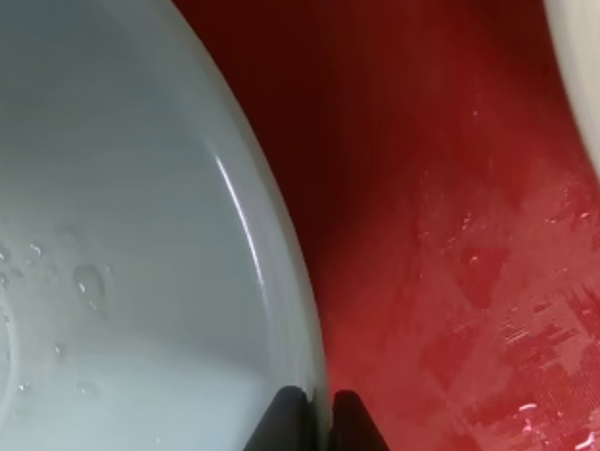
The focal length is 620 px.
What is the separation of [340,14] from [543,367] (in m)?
0.066

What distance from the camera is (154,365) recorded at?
11.3 centimetres

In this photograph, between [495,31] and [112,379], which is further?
[112,379]

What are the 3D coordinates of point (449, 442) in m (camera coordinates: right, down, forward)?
(0.027, 0.038, 0.111)

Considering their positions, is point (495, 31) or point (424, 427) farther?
point (424, 427)

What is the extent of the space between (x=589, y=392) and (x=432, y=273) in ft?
0.108

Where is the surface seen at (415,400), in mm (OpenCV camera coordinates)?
(20, 30, 110)

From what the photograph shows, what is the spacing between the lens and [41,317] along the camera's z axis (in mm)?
115

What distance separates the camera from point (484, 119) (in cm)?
9.3

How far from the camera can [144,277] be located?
0.354 ft

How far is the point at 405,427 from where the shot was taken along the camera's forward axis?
0.112 meters

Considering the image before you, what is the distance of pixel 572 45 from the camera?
8.1 cm

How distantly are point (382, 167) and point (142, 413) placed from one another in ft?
0.206

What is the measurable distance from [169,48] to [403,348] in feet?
0.205

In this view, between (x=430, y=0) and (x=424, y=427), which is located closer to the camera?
(x=430, y=0)

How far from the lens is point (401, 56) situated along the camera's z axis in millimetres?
93

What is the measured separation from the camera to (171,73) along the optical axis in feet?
0.316

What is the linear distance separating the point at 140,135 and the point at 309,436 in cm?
5.3

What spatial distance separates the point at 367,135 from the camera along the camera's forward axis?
9.8 centimetres

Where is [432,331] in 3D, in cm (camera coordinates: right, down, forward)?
(2.2, 1.8, 10.5)
